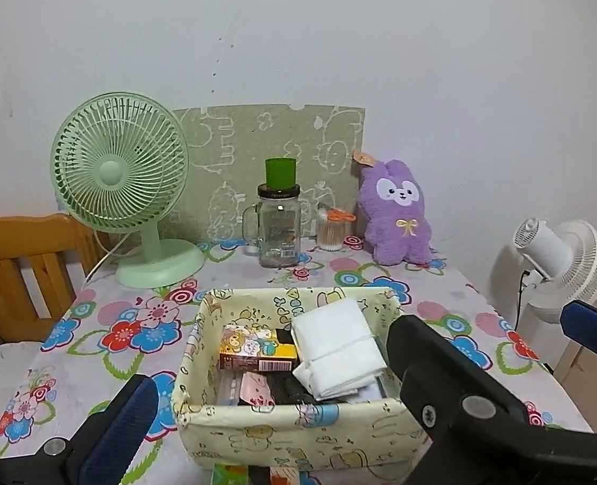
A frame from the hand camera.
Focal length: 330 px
Which is the far one, pixel <312, 329> or pixel <133, 245>?
Pixel <133, 245> is further away.
need distance pixel <89, 375> to pixel <133, 245>
A rough figure will do.
Just about 388 mm.
Can you tell how far pixel <305, 478> is from the camera? A rough figure will do.
Maybe 226 mm.
Of the two, pixel <187, 94> and pixel <277, 484>, which is closest to the camera?
Pixel <277, 484>, by the look of it.
Tell me the distance from the viewpoint to pixel <89, 375>. A rough figure will do.
Roughly 318 mm.
